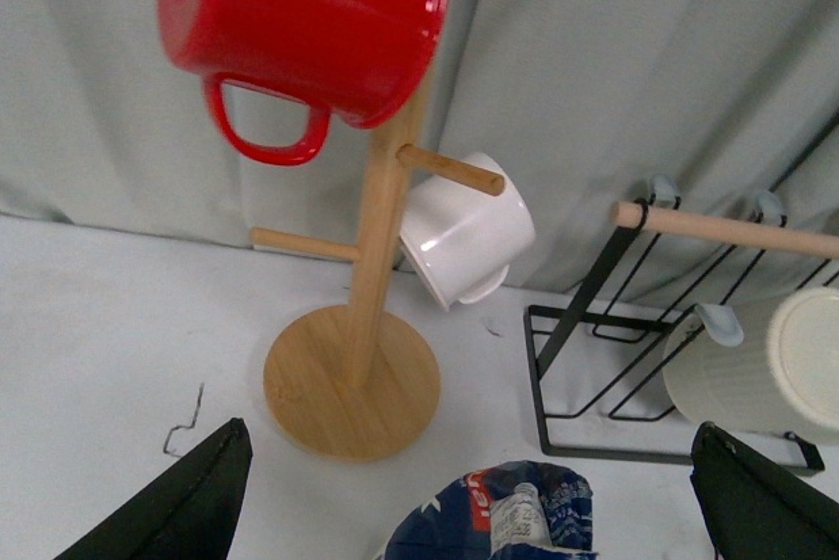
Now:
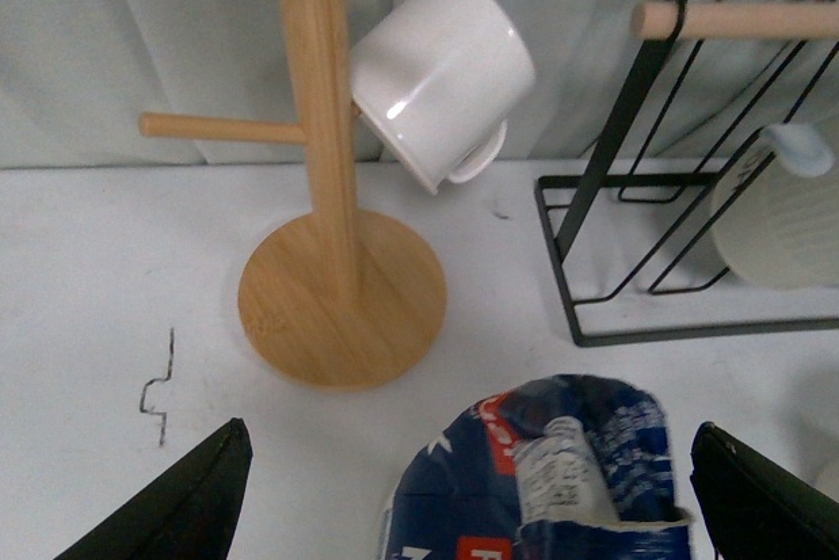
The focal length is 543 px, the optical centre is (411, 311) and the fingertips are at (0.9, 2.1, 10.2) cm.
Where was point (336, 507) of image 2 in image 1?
out of view
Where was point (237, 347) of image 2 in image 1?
[255, 409]
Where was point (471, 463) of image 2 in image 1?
[454, 521]
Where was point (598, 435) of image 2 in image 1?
[547, 499]
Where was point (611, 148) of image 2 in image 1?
[590, 293]
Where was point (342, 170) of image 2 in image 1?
[380, 285]
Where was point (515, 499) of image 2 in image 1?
[486, 547]
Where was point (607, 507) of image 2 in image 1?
[547, 541]
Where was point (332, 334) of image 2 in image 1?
[340, 410]
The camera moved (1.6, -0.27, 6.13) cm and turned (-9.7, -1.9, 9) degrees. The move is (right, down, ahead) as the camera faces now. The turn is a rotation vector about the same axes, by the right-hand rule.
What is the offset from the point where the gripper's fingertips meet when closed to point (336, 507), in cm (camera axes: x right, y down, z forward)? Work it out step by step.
Same point in image 1: out of view, so can't triangulate
Estimated depth ≈ 28.3 cm
Right of the camera = (x - centre x) * depth / focal length = (336 - 411) * 28.3 / 543 = -3.9 cm
Down from the camera = (y - centre y) * depth / focal length = (507 - 311) * 28.3 / 543 = 10.2 cm
From the fingertips = (right, down, depth) - fingertips = (-3.9, 10.2, 28.3) - (0.9, 2.1, 10.2) = (-4.8, 8.1, 18.1) cm
Between the fingers? no
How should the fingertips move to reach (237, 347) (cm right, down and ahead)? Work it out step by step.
Same point in image 1: (255, 409)
Lens distortion: small
Corrected for the turn = (255, 409) rotated by (9.7, 1.9, -9) degrees = (287, 337)
Disparity in x = 287 - 237 = 50 px
Pixels from centre = 287 - 411 = -124 px
Depth = (focal length * move right - pixels from centre * move ahead) / disparity = (543 * 1.6 - (-124) * 6.13) / 50 = (868.8 - (-760.12)) / 50 = 1628.92 / 50 = 32.6 cm
Right of the camera = (x - centre x) * depth / focal length = (237 - 411) * 32.6 / 543 = -10.4 cm
Down from the camera = (y - centre y) * depth / focal length = (347 - 311) * 32.6 / 543 = 2.2 cm
From the fingertips = (right, down, depth) - fingertips = (-10.4, 2.2, 32.6) - (0.9, 2.1, 10.2) = (-11.3, 0.1, 22.4) cm
Between the fingers? no
